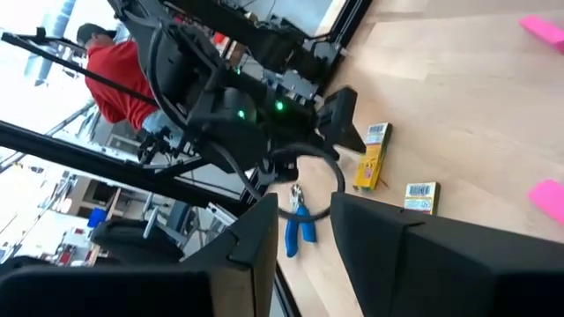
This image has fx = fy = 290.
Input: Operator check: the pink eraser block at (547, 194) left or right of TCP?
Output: right
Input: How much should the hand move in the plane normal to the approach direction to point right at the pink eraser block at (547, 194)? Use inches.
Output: 8.0 in to the right / 2.1 in down
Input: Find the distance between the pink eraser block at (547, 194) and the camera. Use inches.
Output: 9.0 in
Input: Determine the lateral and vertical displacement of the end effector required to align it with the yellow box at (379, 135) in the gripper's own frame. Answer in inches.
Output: 5.1 in to the right / 2.3 in down
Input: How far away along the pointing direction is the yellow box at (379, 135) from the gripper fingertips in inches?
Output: 11.6 in
